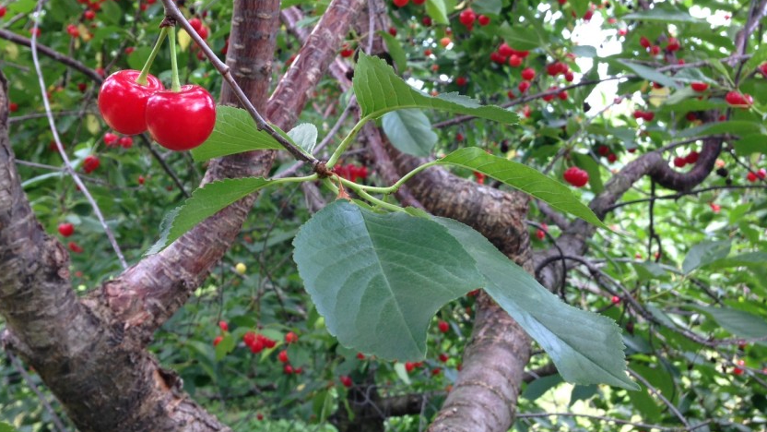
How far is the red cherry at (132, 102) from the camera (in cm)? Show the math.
Endpoints: (139, 70), (114, 131)
Real size ≈ 2.0 cm
Apparent size = √((139 - 114)² + (131 - 70)²) = 66 px
Focal length ≈ 800 px
Distance = focal length · real size / apparent size = 800 · 2.0 / 66 = 24.2 cm
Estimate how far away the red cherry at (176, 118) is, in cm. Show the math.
Endpoints: (145, 118), (216, 118)
Real size ≈ 2.0 cm
Apparent size = 216 - 145 = 71 px
Distance = focal length · real size / apparent size = 800 · 2.0 / 71 = 22.5 cm
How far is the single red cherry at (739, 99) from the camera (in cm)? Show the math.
Endpoints: (724, 97), (753, 101)
Real size ≈ 2.4 cm
Apparent size = √((753 - 724)² + (101 - 97)²) = 29 px
Distance = focal length · real size / apparent size = 800 · 2.4 / 29 = 66.2 cm
